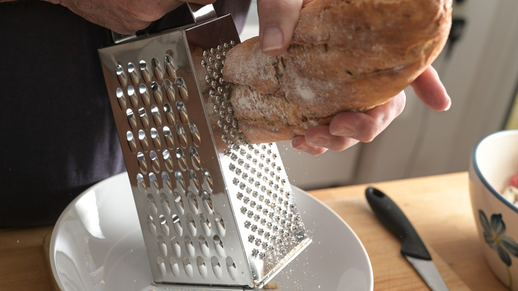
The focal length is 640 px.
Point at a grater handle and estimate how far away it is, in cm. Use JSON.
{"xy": [195, 14], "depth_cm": 43.3}
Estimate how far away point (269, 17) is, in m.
0.391
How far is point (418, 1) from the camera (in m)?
0.340
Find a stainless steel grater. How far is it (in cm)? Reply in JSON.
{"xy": [198, 161], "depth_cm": 45.7}
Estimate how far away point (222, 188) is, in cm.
45.7
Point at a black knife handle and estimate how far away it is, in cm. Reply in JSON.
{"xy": [396, 223], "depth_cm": 62.0}
